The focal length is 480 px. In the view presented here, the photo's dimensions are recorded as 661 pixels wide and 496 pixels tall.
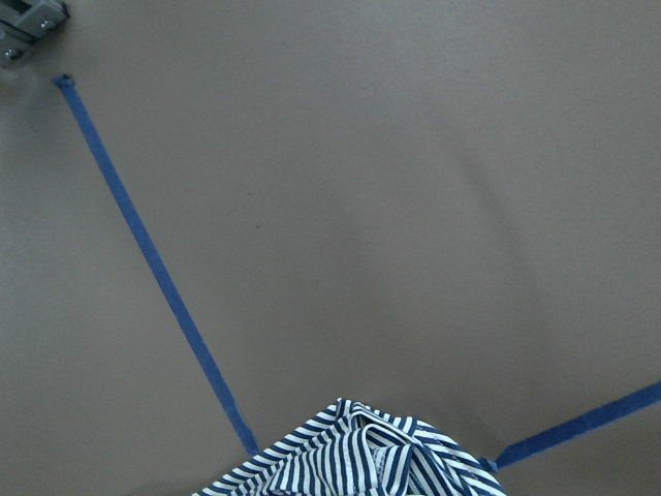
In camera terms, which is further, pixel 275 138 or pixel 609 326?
pixel 275 138

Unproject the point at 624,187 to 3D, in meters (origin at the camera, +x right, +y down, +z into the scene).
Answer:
(0.156, -0.031, 0.254)

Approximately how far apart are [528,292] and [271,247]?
15.3cm

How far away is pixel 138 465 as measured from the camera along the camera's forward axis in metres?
0.324

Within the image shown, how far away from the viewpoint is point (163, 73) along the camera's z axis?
31.1 centimetres

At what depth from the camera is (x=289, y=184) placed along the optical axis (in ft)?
0.968

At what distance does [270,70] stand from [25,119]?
183mm

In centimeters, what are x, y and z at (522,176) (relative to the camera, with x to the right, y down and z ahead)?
(10.6, -3.9, 26.5)

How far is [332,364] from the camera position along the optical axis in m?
0.292

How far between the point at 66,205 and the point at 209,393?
0.535 ft

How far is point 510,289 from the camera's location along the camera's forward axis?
10.56 inches

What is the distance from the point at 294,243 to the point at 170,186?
0.092 m

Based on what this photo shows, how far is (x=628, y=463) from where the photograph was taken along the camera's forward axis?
0.257m

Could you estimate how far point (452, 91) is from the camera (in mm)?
272

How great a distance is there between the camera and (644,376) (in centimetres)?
25.5

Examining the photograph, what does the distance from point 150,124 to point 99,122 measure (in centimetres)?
3.8

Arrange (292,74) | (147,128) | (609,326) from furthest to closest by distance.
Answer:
(147,128) → (292,74) → (609,326)

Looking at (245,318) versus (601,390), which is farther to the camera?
(245,318)

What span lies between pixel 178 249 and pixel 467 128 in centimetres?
19.5

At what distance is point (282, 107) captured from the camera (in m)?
0.295

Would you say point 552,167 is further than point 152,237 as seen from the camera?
No

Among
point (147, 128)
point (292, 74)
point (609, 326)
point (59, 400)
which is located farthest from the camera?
point (59, 400)

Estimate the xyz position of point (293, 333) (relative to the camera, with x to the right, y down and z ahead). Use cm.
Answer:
(-2.4, 5.4, 29.7)
